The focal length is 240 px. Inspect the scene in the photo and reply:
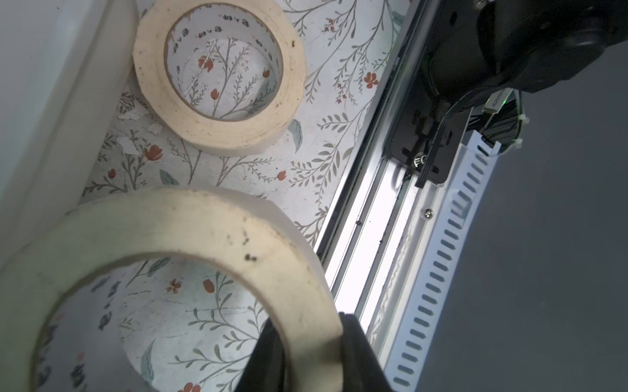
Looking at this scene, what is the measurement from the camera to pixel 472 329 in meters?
0.258

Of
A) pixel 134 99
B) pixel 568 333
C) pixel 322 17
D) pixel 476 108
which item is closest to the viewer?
pixel 134 99

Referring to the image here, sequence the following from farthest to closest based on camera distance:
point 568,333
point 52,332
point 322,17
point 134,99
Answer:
point 568,333 → point 322,17 → point 134,99 → point 52,332

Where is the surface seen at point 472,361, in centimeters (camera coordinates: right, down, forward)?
(16.4, 16.0, 25.7)

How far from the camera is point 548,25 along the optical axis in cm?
14.0

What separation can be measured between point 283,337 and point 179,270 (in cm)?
15.6

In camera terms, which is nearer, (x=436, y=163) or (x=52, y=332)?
(x=52, y=332)

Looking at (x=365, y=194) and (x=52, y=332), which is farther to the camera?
(x=365, y=194)

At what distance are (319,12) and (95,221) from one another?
244mm

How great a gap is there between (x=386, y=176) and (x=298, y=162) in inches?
3.54

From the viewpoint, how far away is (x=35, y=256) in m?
0.061

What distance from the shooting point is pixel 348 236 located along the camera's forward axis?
23.0cm

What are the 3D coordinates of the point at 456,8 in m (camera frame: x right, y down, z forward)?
(0.151, -0.188, 0.255)

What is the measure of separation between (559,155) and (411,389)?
299mm

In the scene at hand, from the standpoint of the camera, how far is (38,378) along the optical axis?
0.222 ft

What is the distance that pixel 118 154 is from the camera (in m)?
0.182

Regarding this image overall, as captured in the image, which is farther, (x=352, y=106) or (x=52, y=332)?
(x=352, y=106)

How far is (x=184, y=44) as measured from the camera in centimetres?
18.1

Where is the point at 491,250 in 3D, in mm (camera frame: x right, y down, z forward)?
(191, 55, 266)

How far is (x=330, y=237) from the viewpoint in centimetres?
22.5

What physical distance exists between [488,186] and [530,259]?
0.093 metres

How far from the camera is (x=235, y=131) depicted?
0.557 ft

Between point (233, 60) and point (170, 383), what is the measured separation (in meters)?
0.251
